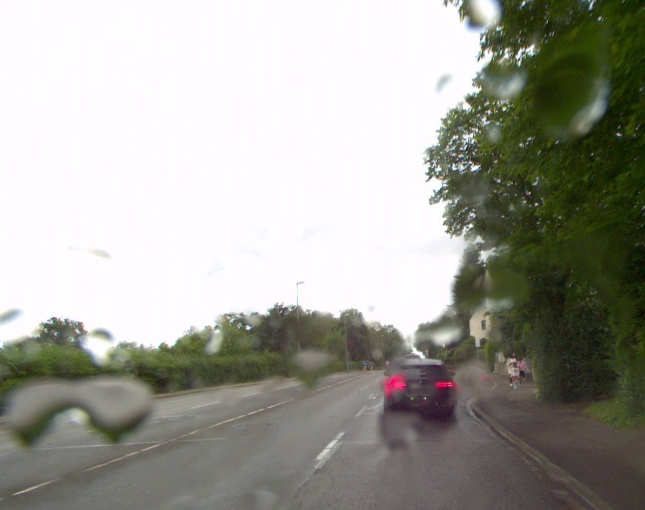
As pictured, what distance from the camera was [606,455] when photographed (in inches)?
252

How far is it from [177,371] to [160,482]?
30782 millimetres

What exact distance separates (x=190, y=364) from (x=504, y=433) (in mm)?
32587

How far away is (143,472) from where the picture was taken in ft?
24.1

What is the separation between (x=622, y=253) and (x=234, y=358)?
131ft

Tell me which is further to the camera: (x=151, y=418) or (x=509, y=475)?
(x=151, y=418)

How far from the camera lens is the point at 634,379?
26.6 feet

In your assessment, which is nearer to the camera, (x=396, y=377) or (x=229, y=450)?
(x=229, y=450)

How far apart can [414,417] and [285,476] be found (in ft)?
19.3

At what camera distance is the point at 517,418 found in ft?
35.5

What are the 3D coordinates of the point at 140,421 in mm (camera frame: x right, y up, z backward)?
(-5039, -4707, -15202)

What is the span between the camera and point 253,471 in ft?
23.4

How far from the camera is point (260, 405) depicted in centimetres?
1856

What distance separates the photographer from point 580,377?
1316 centimetres

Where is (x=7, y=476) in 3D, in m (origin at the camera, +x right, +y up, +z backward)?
(-4.49, -3.21, -7.95)

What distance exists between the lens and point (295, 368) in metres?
58.1

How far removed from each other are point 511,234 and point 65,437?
1232cm

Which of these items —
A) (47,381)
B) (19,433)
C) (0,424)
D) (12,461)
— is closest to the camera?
(12,461)

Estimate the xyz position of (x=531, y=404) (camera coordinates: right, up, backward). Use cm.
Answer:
(575, -401, -1327)

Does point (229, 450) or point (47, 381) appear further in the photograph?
point (47, 381)

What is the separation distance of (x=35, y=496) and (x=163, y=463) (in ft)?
6.73

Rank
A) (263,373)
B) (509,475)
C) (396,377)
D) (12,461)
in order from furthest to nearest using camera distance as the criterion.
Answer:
(263,373)
(396,377)
(12,461)
(509,475)

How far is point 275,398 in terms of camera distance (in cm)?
2126
